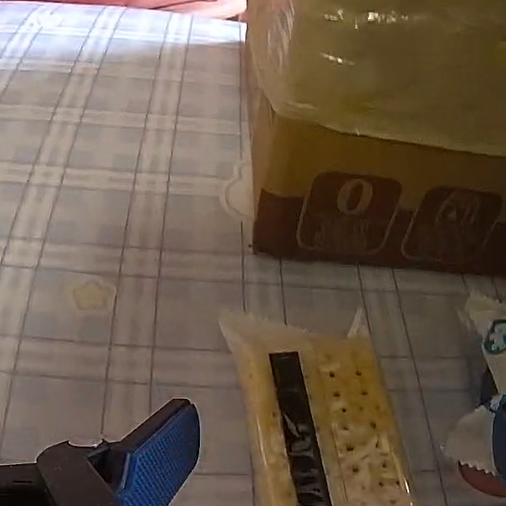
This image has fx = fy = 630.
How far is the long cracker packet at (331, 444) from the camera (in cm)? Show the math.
Actual size ≈ 4.9 cm
Opposite edges: (251, 459), (399, 433)
Apparent size = √((399 − 251)² + (459 − 433)²) = 150 px
Depth = focal length × actual size ÷ apparent size = 630 × 4.9 ÷ 150 = 20.6 cm
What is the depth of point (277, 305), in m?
0.249
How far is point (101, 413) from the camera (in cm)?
19.8
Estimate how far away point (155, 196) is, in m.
0.275
